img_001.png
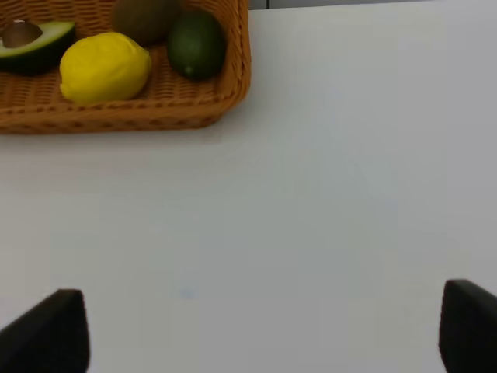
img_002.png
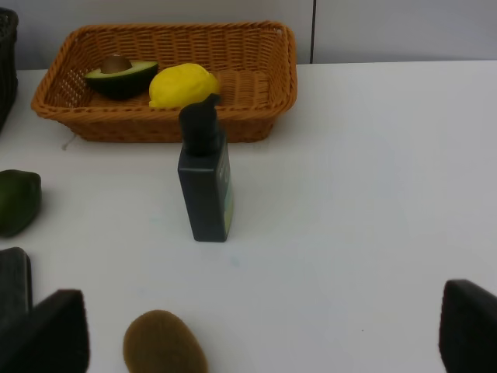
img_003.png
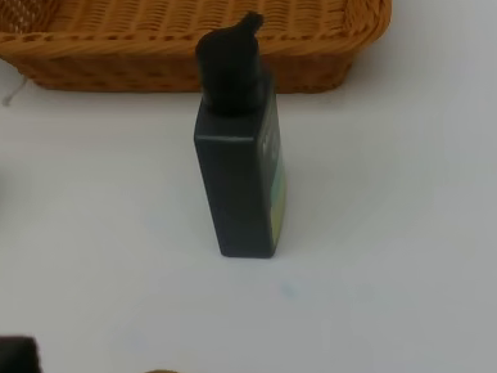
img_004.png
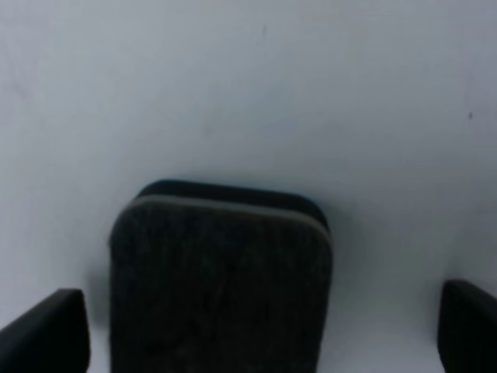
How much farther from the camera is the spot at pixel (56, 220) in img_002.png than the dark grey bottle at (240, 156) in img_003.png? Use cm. 11
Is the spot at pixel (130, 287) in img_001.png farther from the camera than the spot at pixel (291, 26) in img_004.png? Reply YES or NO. YES
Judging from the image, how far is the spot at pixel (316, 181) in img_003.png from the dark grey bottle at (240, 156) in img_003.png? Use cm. 13
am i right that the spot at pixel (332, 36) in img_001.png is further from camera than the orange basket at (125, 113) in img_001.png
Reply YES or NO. YES
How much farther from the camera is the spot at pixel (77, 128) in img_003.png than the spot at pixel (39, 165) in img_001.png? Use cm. 10
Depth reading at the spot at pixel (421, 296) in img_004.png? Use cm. 13
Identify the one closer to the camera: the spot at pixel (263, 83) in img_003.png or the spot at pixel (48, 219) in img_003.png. spot at pixel (263, 83) in img_003.png
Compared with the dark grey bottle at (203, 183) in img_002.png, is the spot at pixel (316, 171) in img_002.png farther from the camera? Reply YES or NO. YES
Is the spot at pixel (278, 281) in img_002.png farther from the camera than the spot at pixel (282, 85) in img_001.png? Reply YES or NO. NO
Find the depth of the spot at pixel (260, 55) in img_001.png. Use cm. 53
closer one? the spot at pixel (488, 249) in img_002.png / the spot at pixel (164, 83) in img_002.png spot at pixel (488, 249) in img_002.png
